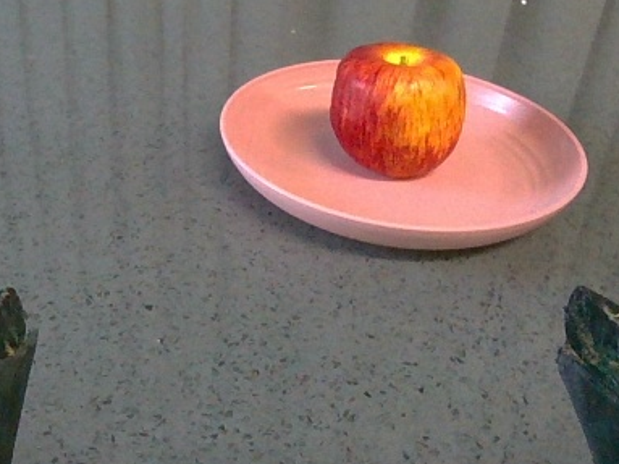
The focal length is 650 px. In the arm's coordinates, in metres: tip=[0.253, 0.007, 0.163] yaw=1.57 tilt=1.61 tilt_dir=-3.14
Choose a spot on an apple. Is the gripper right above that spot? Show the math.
Apple: at (400, 94)
Where the gripper would land: below the picture
Gap right in the picture ≈ 0.078 m
Gap up in the picture ≈ 0.215 m
Picture right, in the arm's axes = (cos(yaw), sin(yaw)) = (cos(1.57), sin(1.57)) = (0.001, 1.000)
Picture up, in the arm's axes = (-sin(yaw), cos(yaw)) = (-1.000, 0.001)
Move = gap right × picture right + gap up × picture up = 0.078 × (0.001, 1.000) + 0.215 × (-1.000, 0.001) = (-0.215, 0.078) m
Goal = tip + move = (0.253, 0.007) + (-0.215, 0.078) = (0.038, 0.085) m
Distance to move = √((-0.215)² + 0.078²) = 0.229 m
Lined up (within 0.02 m)? 0.229 ≥ 0.02, so no
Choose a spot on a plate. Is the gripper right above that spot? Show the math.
Plate: at (514, 168)
Where the gripper would land: below the picture
Gap right in the picture ≈ 0.154 m
Gap up in the picture ≈ 0.233 m
Picture right, in the arm's axes = (cos(yaw), sin(yaw)) = (cos(1.57), sin(1.57)) = (0.001, 1.000)
Picture up, in the arm's axes = (-sin(yaw), cos(yaw)) = (-1.000, 0.001)
Move = gap right × picture right + gap up × picture up = 0.154 × (0.001, 1.000) + 0.233 × (-1.000, 0.001) = (-0.233, 0.154) m
Goal = tip + move = (0.253, 0.007) + (-0.233, 0.154) = (0.020, 0.161) m
Distance to move = √((-0.233)² + 0.154²) = 0.279 m
Lined up (within 0.02 m)? 0.279 ≥ 0.02, so no
